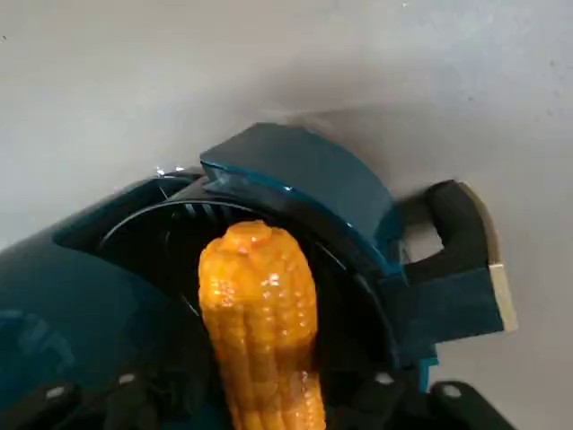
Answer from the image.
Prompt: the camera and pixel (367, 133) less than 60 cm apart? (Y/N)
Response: Y

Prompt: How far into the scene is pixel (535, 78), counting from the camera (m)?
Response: 0.212 m

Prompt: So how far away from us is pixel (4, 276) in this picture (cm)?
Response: 15.9 cm

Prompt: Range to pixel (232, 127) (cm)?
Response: 27.7 cm

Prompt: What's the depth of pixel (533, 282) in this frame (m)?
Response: 0.261 m

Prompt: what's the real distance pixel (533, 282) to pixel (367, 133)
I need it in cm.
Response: 17.1 cm

